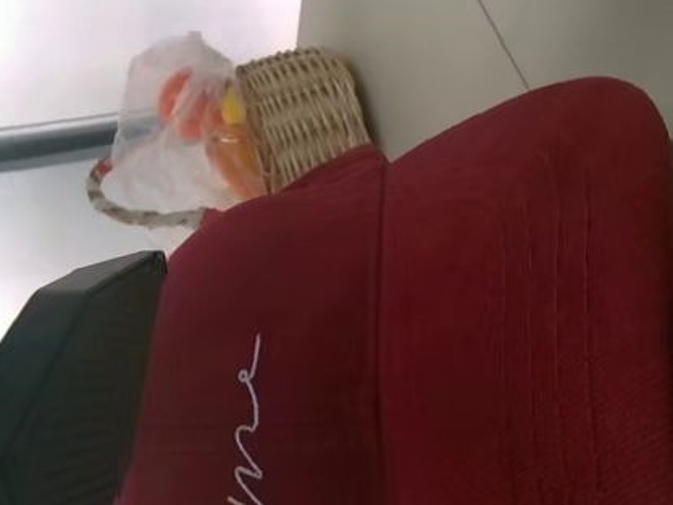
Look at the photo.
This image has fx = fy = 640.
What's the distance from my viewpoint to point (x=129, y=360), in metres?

Somewhere near 0.085 metres.

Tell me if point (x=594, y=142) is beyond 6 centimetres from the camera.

yep

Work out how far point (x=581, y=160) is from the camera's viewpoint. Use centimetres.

It's about 10.1 centimetres away.

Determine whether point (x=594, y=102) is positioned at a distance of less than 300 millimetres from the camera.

yep

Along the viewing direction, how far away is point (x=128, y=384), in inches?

It's about 3.3 inches away.

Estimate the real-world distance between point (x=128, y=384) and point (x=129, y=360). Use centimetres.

Somewhere around 0.3 centimetres.

